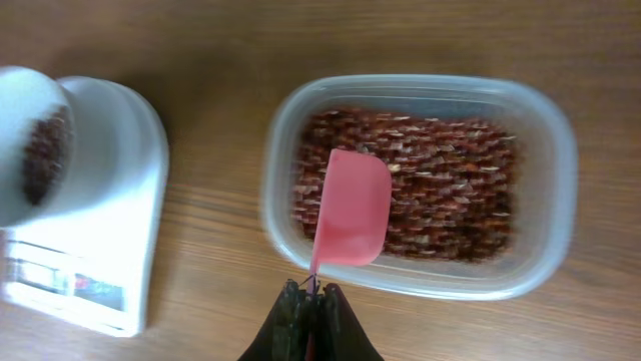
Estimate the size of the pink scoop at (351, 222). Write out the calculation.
Actual size ≈ 4.2 cm
Edges: (345, 264), (363, 154)
Apparent size = √((363 - 345)² + (264 - 154)²) = 111 px
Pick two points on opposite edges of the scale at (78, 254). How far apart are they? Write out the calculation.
Actual size ≈ 22.2 cm
Edges: (68, 319), (104, 80)
Apparent size = √((104 - 68)² + (319 - 80)²) = 242 px
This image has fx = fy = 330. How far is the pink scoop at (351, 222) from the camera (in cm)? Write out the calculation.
Distance = focal length × actual size / apparent size = 330 × 4.2 / 111 = 12.5 cm
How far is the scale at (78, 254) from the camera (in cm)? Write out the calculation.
Distance = focal length × actual size / apparent size = 330 × 22.2 / 242 = 30.3 cm
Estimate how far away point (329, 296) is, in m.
0.080
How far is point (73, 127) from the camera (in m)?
0.229
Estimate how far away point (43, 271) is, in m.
0.307
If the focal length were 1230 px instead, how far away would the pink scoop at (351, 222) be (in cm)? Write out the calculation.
Distance = focal length × actual size / apparent size = 1230 × 4.2 / 111 = 46.5 cm
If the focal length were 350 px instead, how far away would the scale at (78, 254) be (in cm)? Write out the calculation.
Distance = focal length × actual size / apparent size = 350 × 22.2 / 242 = 32.1 cm
